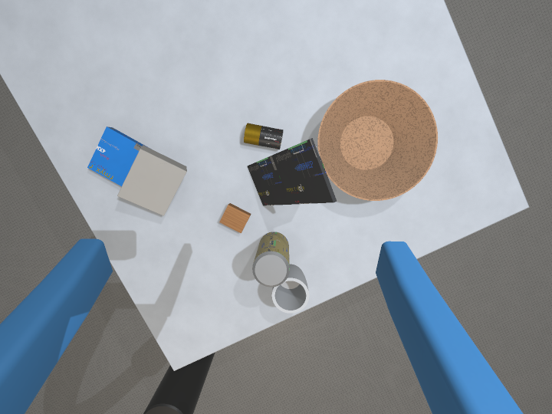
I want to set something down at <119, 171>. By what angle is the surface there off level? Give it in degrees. 0 deg
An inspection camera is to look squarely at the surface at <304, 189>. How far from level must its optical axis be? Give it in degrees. 24 deg
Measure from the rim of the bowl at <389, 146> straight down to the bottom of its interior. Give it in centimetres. 6.9 cm
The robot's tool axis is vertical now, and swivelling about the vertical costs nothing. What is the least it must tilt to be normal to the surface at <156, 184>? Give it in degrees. 18 deg
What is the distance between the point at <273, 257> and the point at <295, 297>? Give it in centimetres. 14.4 cm
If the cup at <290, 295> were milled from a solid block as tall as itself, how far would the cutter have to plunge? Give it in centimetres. 8.0 cm
